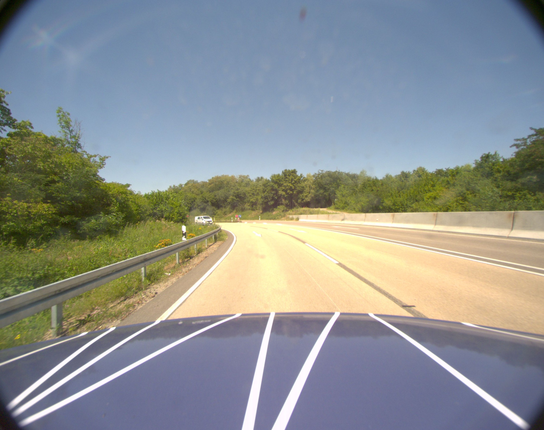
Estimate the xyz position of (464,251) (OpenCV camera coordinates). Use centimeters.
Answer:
(668, 120, 667)

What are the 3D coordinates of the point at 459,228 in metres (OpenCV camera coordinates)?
(10.09, 0.63, 10.36)

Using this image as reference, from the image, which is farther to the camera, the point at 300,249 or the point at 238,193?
the point at 238,193

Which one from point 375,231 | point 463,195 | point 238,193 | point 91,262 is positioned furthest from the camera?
point 238,193

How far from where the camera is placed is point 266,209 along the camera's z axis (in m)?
63.2

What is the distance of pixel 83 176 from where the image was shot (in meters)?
11.4

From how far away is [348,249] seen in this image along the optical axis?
8218 mm

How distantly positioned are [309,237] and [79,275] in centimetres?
1066

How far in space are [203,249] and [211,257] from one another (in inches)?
110

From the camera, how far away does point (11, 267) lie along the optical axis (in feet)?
12.7

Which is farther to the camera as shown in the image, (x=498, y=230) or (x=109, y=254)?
(x=498, y=230)

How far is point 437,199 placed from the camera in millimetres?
28903

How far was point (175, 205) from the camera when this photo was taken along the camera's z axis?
83.8ft

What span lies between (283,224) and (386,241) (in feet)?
61.3

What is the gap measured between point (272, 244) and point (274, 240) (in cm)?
196

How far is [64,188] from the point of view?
10.8m

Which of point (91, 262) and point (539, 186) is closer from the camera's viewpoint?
point (91, 262)

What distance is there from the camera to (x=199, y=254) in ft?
29.2

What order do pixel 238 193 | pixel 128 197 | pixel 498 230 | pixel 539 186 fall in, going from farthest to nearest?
pixel 238 193
pixel 539 186
pixel 128 197
pixel 498 230

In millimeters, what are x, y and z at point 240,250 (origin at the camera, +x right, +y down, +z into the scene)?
(-1616, 1635, 9373)

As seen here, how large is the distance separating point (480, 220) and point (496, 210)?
568 centimetres

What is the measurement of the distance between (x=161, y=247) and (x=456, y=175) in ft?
154

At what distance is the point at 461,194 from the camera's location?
25.4 metres
